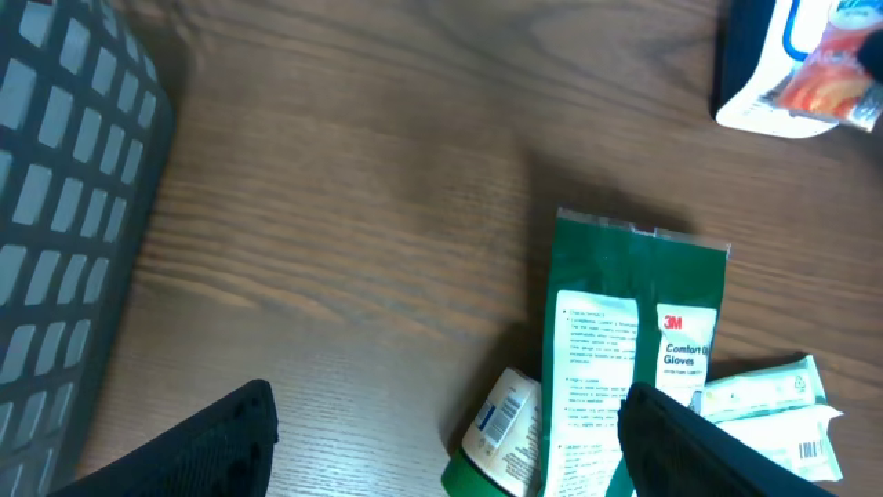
What vertical offset, in the gripper frame, lies between the barcode near x=504, y=414 and the gripper's approach axis? Write numbers in words. -> down by five inches
Which way must you shift to be aligned with the teal packet near x=636, y=280: left or right? -> right
What's the approach distance from the fingertips to the teal packet near x=636, y=280? Write numbers in words. -> six inches
How much does the wrist need to advance for the fingertips to be even with the barcode near x=504, y=414? Write numbers in words. -> five inches
can u tell if the barcode near x=504, y=414 is left or right of gripper -> right
